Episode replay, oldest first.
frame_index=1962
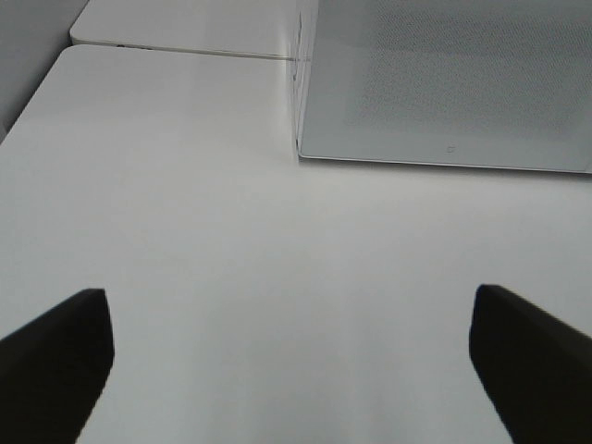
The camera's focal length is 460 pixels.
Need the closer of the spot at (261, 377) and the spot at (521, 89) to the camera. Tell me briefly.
Looks like the spot at (261, 377).
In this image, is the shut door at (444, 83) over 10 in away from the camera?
Yep
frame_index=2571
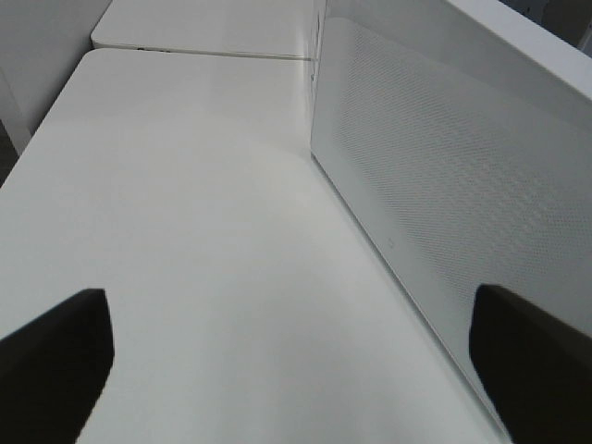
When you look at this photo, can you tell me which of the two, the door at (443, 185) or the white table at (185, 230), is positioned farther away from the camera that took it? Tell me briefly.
The white table lies farther out.
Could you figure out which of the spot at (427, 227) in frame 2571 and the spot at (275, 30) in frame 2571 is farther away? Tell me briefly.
The spot at (275, 30) in frame 2571 is further.
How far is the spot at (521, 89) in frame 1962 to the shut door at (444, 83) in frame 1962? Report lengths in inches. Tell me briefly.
Just about 3.0 in.
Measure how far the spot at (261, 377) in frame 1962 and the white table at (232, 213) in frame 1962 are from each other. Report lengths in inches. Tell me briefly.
Around 6.8 in, point to point.
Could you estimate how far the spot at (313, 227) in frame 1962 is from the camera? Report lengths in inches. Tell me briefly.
Somewhere near 18.3 in.
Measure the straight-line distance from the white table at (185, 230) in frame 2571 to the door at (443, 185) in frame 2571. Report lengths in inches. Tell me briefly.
Roughly 10.0 in in a straight line.
